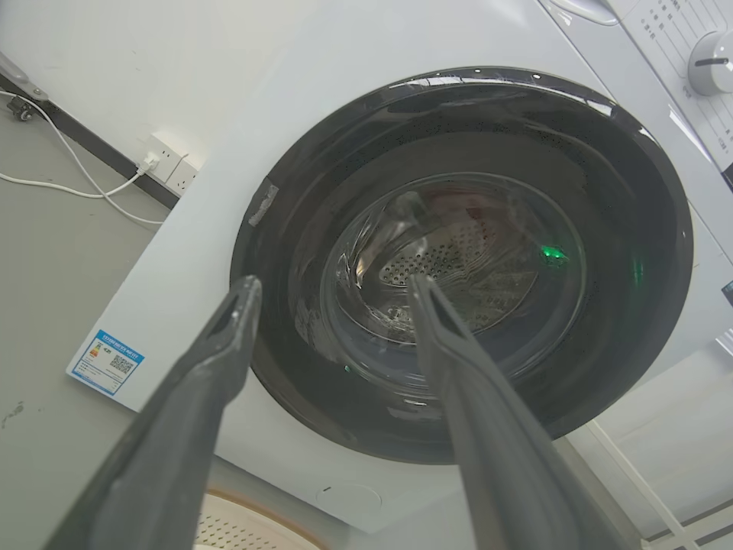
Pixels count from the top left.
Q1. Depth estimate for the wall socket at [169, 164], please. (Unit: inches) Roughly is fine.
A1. approx. 39 inches

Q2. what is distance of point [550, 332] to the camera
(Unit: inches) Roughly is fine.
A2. approx. 19 inches

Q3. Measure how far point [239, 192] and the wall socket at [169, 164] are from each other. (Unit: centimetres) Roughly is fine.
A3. approx. 76 centimetres

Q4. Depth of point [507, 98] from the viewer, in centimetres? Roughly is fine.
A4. approx. 32 centimetres

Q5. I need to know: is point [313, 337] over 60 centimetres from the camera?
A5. no

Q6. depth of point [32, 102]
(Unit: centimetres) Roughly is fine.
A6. approx. 85 centimetres

